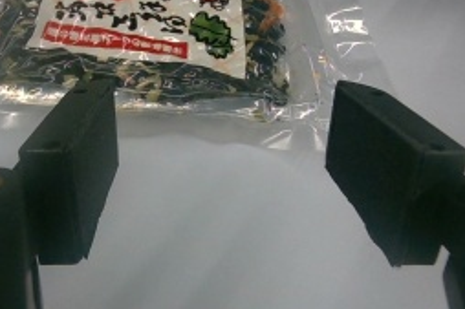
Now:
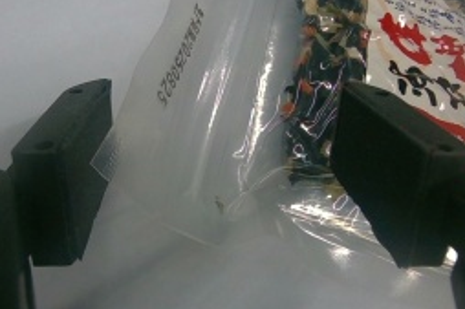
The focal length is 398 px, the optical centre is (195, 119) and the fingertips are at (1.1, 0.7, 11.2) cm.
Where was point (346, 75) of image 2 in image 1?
[22, 19]
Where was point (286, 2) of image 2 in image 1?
out of view
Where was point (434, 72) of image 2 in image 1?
[93, 0]
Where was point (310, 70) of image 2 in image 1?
out of view
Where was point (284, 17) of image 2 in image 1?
out of view
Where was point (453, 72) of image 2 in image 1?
out of view
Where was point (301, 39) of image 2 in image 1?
out of view
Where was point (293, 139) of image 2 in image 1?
out of view
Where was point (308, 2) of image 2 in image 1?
out of view
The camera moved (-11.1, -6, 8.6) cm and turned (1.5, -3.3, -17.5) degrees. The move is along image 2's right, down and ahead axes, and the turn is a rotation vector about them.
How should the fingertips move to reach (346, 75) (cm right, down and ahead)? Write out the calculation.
Match in image 1: (22, 19)
Lens distortion: small
Corrected for the turn = (22, 19) rotated by (-1.5, 3.3, 17.5) degrees = (85, -11)
Shift in x = 85 - 346 = -261 px
Pixels from centre = 85 - 195 = -110 px
Depth = (focal length * move right - pixels from centre * move ahead) / shift = (398 * (-11.1) - (-110) * 8.6) / (-261) = (-4417.8 - (-946)) / (-261) = -3471.8 / (-261) = 13.3 cm
Right of the camera = (x - centre x) * depth / focal length = (346 - 195) * 13.3 / 398 = 5.0 cm
Down from the camera = (y - centre y) * depth / focal length = (75 - 119) * 13.3 / 398 = -1.5 cm
From the fingertips = (right, down, depth) - fingertips = (5.0, -1.5, 13.3) - (1.1, 0.7, 11.2) = (3.9, -2.2, 2.1) cm
Between the fingers? no
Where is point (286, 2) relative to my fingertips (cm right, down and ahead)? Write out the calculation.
Match in image 1: out of view, so can't triangulate
Estimated depth: about 15.7 cm
Right of the camera = (x - centre x) * depth / focal length = (286 - 195) * 15.7 / 398 = 3.6 cm
Down from the camera = (y - centre y) * depth / focal length = (2 - 119) * 15.7 / 398 = -4.6 cm
From the fingertips = (right, down, depth) - fingertips = (3.6, -4.6, 15.7) - (1.1, 0.7, 11.2) = (2.5, -5.3, 4.5) cm
Between the fingers? no
